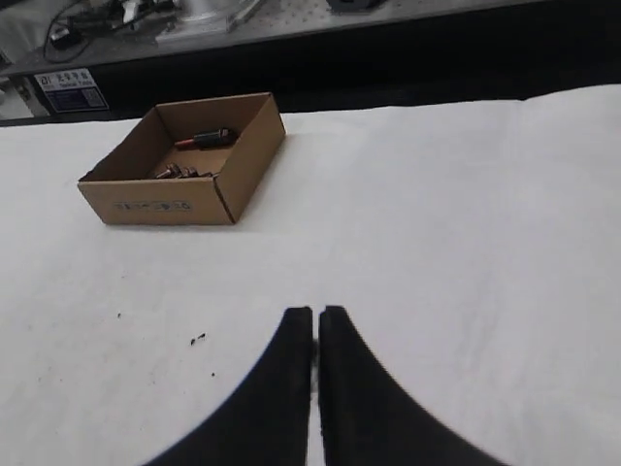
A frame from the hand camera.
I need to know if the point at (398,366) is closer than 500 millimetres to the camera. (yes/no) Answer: yes
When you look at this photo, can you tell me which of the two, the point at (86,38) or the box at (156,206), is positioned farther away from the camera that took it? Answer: That would be the point at (86,38).
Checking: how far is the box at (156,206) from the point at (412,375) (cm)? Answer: That's roughly 27.7 centimetres.
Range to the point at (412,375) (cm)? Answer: It's roughly 27.7 centimetres from the lens.
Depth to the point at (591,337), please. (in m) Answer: Approximately 0.269 metres.
